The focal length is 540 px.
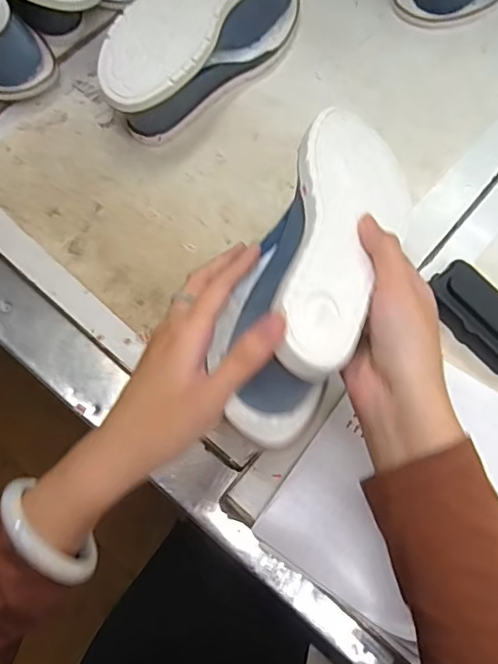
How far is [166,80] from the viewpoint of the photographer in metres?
0.503

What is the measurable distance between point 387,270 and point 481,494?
145 mm

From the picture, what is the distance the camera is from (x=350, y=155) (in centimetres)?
40.8

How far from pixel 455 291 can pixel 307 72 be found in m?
0.285

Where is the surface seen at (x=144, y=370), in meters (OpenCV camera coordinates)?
(-0.061, 0.023, 0.318)

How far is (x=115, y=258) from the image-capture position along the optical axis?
513 millimetres

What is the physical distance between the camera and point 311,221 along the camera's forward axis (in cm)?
36.0

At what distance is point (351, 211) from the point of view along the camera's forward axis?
1.228 feet

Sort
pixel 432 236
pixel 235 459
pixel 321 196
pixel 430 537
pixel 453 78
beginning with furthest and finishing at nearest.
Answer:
pixel 453 78, pixel 432 236, pixel 235 459, pixel 321 196, pixel 430 537

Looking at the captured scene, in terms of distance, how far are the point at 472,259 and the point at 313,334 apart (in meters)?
0.268

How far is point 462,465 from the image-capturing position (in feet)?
0.964

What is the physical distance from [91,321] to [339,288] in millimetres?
253

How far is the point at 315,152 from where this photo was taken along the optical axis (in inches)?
15.29

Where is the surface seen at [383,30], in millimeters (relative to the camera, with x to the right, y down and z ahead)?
(144, -319, 608)

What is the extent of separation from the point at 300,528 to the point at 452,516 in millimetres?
151

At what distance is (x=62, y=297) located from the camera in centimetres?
50.6

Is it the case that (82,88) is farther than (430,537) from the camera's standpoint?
Yes

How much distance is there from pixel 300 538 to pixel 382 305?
195 millimetres

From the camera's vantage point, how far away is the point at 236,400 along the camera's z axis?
0.334 m

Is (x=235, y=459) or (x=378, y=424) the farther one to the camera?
(x=235, y=459)

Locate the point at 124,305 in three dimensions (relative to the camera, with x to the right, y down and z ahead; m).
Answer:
(-0.113, -0.023, 0.497)

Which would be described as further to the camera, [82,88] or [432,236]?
[82,88]

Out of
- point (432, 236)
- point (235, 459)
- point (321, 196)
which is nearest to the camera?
point (321, 196)
